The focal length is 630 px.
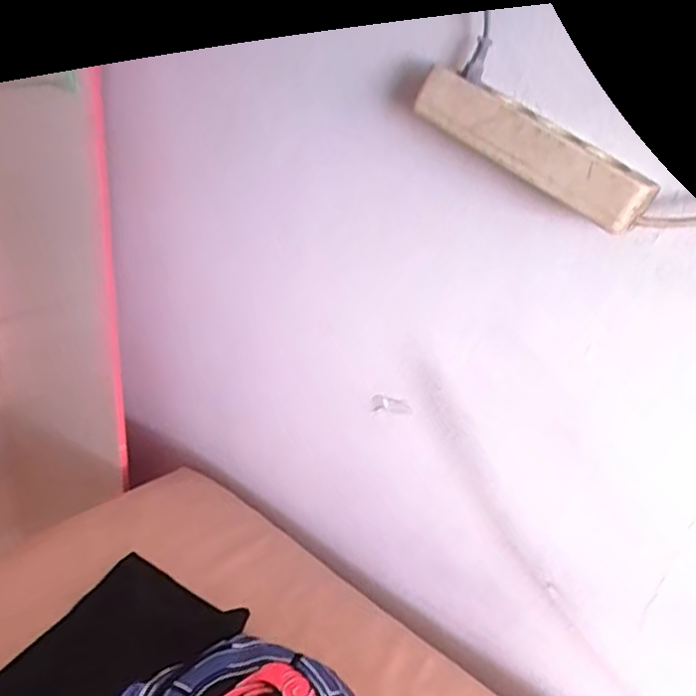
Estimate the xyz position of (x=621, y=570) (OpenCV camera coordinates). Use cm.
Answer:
(26.2, 21.3, 60.7)

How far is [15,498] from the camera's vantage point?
1263 mm

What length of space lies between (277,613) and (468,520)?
25.3 centimetres

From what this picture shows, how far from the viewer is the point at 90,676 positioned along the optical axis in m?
0.625

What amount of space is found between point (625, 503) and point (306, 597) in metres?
0.400

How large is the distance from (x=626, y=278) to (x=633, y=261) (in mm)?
16

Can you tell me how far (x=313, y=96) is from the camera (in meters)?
0.809

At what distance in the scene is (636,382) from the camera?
0.541 meters

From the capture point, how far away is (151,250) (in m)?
0.829

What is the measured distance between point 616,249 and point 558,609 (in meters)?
0.387

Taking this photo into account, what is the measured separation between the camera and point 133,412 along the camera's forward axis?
3.833 feet

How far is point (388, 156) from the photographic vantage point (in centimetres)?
98.5

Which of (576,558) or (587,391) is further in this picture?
(576,558)

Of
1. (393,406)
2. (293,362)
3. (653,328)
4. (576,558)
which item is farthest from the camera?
(293,362)

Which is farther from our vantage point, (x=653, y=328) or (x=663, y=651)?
(x=663, y=651)

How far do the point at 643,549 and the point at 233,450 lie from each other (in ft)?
2.660

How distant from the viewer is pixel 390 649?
72.8 cm

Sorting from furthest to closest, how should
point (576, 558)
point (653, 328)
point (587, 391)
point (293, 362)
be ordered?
1. point (293, 362)
2. point (576, 558)
3. point (587, 391)
4. point (653, 328)

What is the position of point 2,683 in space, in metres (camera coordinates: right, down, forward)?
(-0.336, 0.327, 0.618)

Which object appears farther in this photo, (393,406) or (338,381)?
(338,381)

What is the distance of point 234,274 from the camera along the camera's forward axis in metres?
0.962

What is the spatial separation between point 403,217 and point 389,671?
67.6 centimetres

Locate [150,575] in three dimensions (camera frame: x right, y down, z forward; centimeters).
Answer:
(-23.8, 27.4, 76.4)
